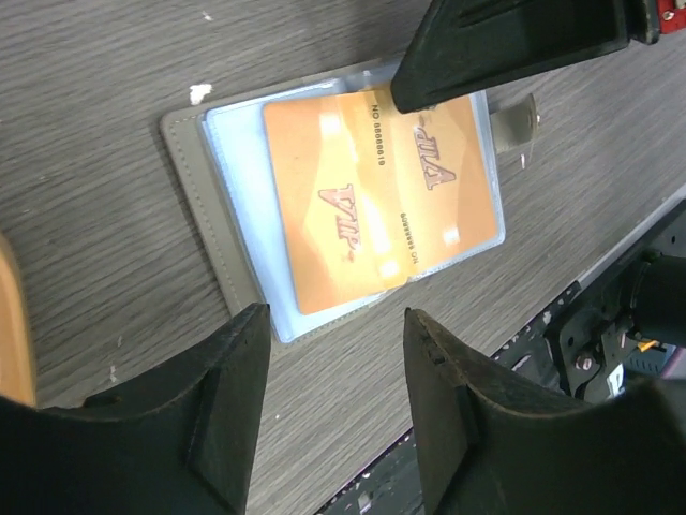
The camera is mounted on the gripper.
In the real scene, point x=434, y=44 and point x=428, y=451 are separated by 136mm, point to point.
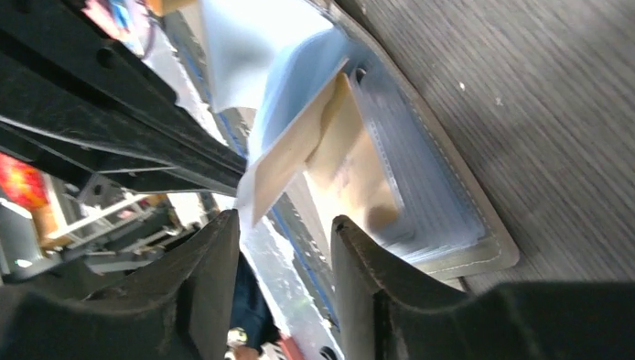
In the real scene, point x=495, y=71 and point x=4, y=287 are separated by 104mm, point to point.
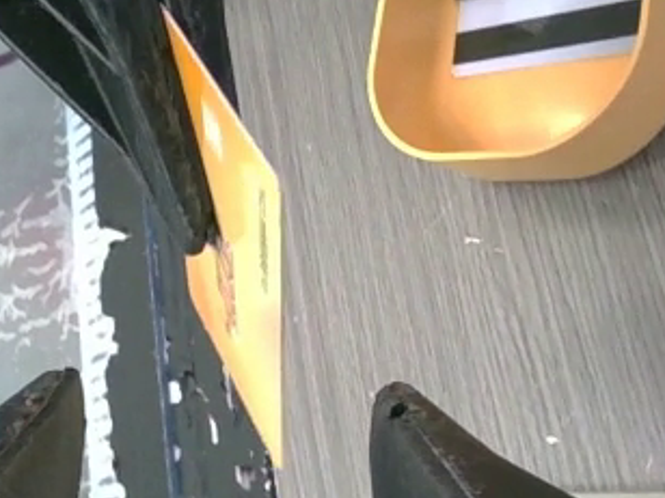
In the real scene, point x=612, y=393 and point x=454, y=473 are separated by 216mm, point to point.
